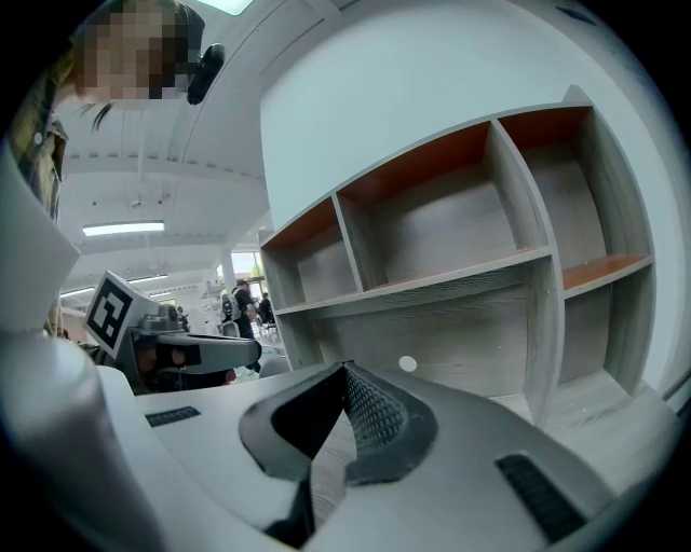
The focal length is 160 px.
measured depth of pixel [422, 219] = 33.1 cm.
camera range to pixel [427, 274] = 34.2 cm.
more distant: pixel [390, 140] or pixel [482, 333] = Pixel [390, 140].
